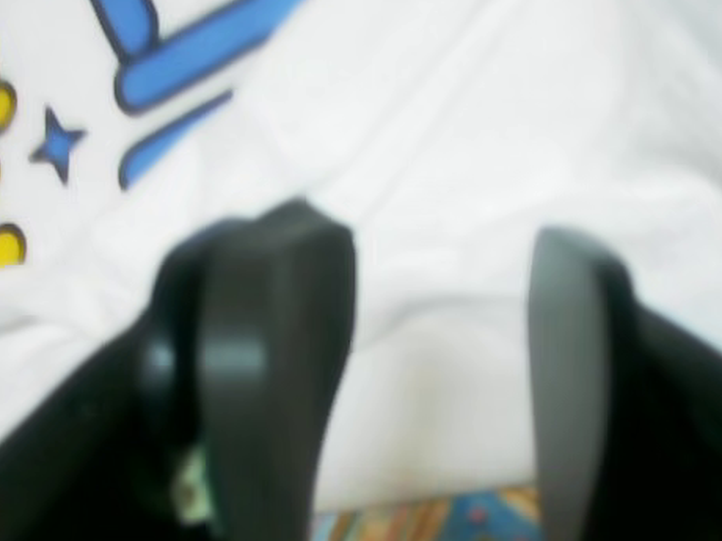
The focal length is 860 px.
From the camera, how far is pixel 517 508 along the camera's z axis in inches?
7.98

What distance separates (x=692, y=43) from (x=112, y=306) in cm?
18.4

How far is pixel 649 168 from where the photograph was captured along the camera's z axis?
0.19m

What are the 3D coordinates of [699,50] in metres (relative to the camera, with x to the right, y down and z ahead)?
(0.075, -0.048, 0.189)

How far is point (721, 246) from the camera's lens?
183 mm

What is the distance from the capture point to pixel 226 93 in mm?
259

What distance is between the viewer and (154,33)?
275 mm

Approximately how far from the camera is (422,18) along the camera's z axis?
0.745 ft

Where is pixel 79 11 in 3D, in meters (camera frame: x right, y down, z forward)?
(-0.092, -0.084, 0.294)

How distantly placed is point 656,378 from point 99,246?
22.6cm

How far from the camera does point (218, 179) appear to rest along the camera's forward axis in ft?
0.84

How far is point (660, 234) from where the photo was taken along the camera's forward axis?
0.623 feet

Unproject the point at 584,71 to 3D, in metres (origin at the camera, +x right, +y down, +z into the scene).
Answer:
(0.053, -0.046, 0.203)

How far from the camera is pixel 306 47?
245 millimetres

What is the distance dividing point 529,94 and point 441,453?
0.09 m

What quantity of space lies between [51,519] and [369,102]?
0.18 meters
